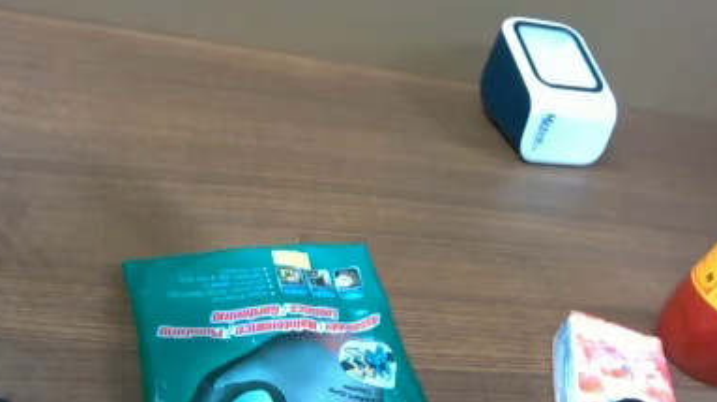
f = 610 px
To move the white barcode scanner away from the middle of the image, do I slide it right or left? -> right
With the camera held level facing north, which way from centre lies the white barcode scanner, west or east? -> east
